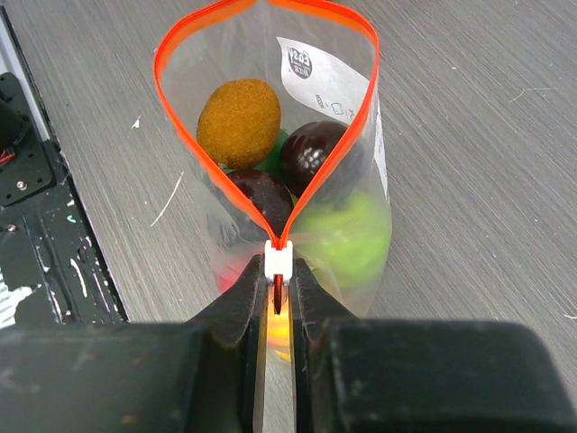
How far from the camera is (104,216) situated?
0.41 m

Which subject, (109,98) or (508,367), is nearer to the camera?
(508,367)

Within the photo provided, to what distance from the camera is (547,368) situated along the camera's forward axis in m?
0.03

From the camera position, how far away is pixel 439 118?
1.407ft

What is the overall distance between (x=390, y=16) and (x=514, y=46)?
16.5cm

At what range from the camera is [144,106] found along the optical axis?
46.2 cm

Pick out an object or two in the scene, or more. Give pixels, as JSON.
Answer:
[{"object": "red-orange zipper", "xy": [370, 86]}]

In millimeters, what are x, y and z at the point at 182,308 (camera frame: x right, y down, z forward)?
(-107, 93, 375)

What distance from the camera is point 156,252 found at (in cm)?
39.7

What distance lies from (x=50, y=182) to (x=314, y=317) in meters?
0.45

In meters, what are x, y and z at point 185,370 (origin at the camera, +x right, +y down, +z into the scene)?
(-0.010, 0.016, 0.037)

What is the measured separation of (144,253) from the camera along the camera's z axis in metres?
0.40

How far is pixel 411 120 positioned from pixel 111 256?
15.29 inches

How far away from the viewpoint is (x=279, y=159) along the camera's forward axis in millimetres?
268

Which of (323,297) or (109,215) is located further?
(109,215)

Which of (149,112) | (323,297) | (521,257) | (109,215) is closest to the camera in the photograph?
(323,297)

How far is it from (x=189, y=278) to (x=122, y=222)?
109mm

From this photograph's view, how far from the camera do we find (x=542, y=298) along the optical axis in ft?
1.17
